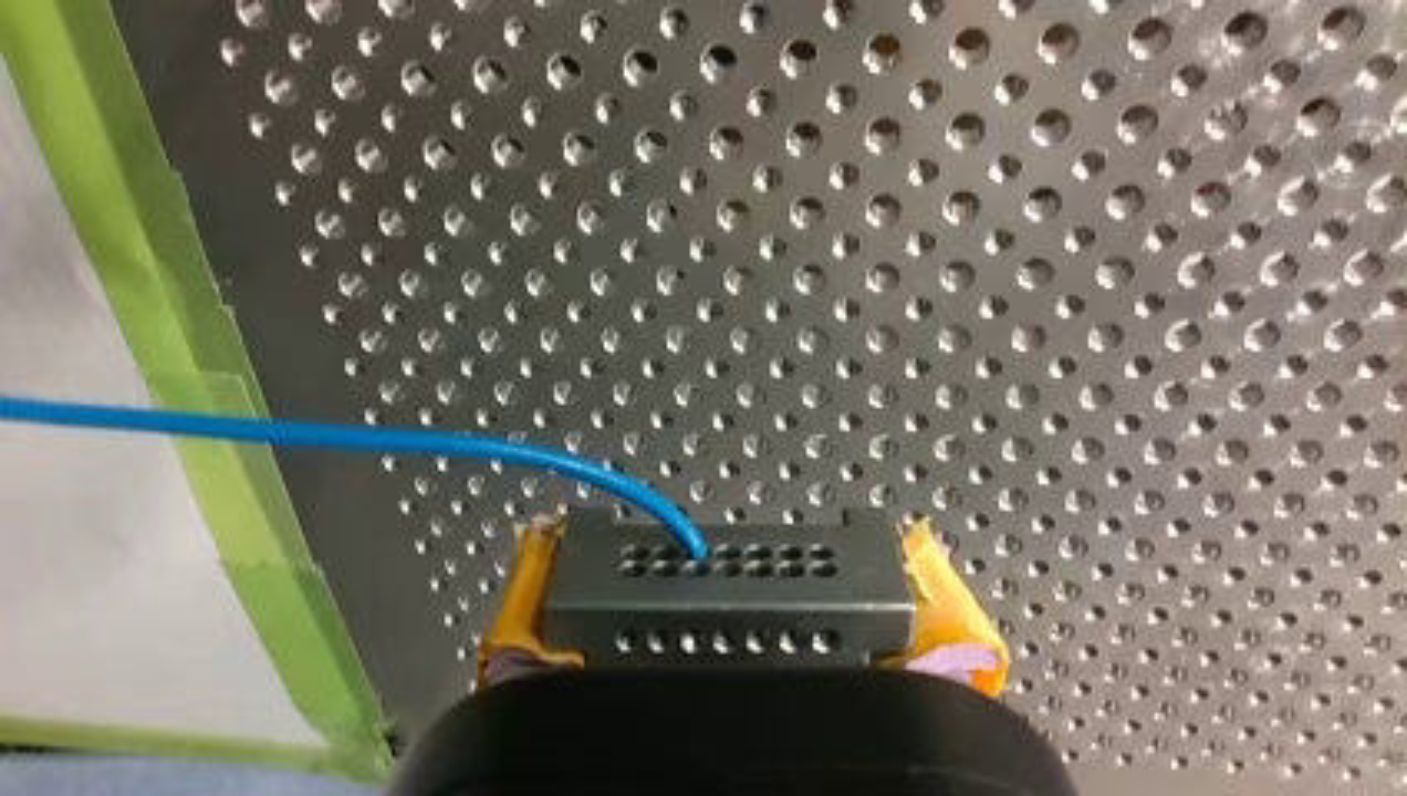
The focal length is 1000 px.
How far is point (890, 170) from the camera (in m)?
0.259
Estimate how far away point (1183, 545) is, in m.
0.321
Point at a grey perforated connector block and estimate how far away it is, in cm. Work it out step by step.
Pixel: (798, 598)
Edge pixels: (552, 588), (907, 588)
Size in pixels = 907 − 552 = 355 px
Actual size ≈ 4.0 cm
Depth = focal length × actual size ÷ size in pixels = 1000 × 4.0 ÷ 355 = 11.3 cm
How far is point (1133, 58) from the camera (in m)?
0.234
